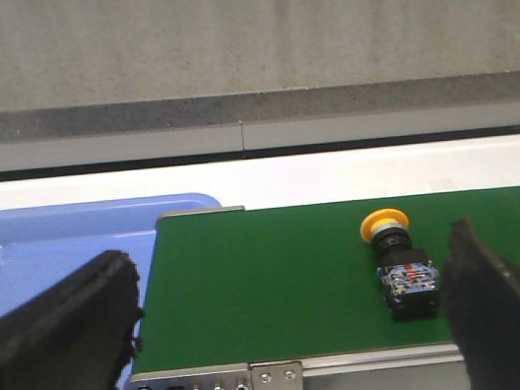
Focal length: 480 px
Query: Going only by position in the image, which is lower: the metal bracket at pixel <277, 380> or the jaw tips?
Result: The metal bracket at pixel <277, 380>
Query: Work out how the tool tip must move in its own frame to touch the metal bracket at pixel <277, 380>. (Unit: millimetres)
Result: Left: 6 mm, down: 174 mm, forward: 157 mm
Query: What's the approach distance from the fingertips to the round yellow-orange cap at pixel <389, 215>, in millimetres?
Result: 255 mm
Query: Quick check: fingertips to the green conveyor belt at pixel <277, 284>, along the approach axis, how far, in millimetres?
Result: 215 mm
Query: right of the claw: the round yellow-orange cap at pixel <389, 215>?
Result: Yes
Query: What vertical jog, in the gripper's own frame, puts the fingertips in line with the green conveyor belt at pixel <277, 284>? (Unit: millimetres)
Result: Down: 138 mm
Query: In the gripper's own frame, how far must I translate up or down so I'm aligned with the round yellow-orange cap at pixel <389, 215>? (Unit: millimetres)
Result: Down: 101 mm
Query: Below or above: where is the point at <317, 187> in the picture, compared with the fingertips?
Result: Above
